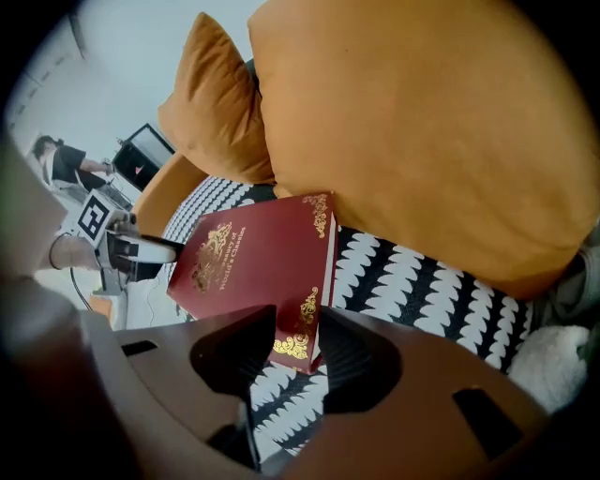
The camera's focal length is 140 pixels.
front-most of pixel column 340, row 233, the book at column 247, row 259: The book at column 247, row 259.
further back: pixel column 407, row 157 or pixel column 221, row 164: Pixel column 221, row 164.
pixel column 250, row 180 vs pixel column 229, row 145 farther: Pixel column 250, row 180.
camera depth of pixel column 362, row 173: 12.5 centimeters.
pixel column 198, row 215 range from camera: 39.2 centimeters.
